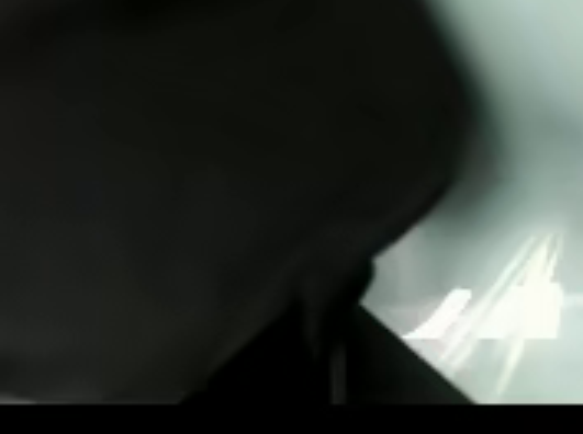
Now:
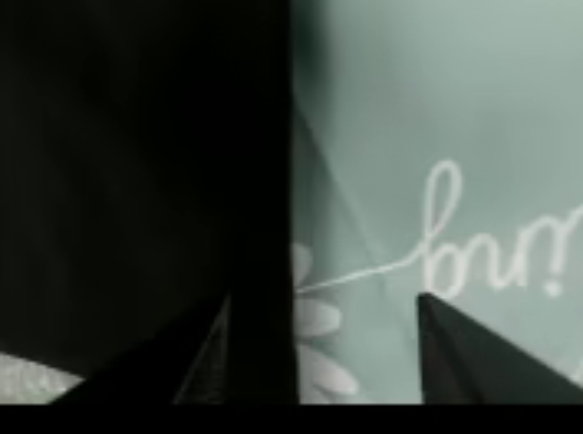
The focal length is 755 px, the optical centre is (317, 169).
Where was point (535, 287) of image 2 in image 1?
moved
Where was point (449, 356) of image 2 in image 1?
on the gripper
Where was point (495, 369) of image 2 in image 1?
on the gripper
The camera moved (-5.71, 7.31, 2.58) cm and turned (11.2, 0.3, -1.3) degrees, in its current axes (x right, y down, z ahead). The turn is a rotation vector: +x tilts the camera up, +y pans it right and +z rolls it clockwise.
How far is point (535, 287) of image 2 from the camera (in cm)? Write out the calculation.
Same point in image 1: it moved, so can't triangulate
Depth ≈ 21.0 cm
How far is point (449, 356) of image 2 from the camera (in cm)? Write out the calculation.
Same point in image 1: it moves with the camera, so can't triangulate
Depth ≈ 16.5 cm
